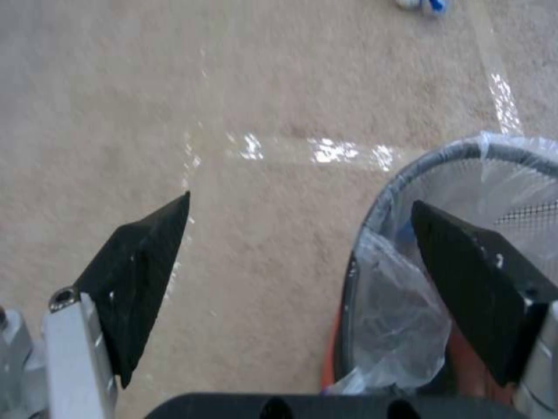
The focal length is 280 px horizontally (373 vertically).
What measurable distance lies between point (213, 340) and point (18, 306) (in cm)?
29.8

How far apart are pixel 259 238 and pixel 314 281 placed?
3.97 inches

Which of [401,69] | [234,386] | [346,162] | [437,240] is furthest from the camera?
[401,69]

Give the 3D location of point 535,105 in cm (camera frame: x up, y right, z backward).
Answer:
(15.8, 52.0, -56.8)

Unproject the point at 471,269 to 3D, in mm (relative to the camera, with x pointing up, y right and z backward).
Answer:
(-15, 64, -93)

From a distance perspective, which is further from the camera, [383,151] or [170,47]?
[170,47]

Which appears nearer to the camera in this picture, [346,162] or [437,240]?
[437,240]

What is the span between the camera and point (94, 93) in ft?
1.86

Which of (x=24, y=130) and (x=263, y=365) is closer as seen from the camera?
(x=263, y=365)

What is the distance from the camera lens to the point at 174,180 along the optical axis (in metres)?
0.50

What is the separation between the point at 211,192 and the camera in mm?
491

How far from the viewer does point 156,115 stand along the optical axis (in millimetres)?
549

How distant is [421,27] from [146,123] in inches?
24.39

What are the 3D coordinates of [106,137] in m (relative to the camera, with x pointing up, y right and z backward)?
(0.101, -0.322, -0.528)

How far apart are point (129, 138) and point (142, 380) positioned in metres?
0.32

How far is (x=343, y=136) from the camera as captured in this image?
53.8cm

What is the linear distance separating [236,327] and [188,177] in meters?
0.22

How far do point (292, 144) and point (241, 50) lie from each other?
214mm

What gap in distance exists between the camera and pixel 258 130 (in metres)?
0.54

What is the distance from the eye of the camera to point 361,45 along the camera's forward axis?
62.3cm

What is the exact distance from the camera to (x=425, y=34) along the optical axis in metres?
0.64

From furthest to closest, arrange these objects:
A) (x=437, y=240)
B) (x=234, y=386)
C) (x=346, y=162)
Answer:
(x=346, y=162) > (x=234, y=386) > (x=437, y=240)

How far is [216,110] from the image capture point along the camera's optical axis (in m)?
0.56
